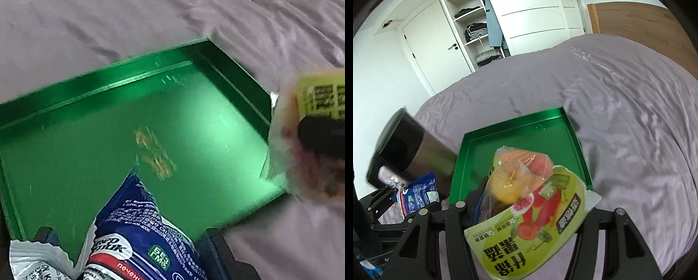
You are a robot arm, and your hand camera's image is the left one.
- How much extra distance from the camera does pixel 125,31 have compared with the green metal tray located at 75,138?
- Depth difference is 10.8 cm.
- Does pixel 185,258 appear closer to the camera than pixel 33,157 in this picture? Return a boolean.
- True
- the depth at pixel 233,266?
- Approximately 9.0 cm.
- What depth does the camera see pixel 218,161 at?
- About 31.6 cm.
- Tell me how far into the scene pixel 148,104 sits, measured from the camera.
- It's about 35.7 cm away.
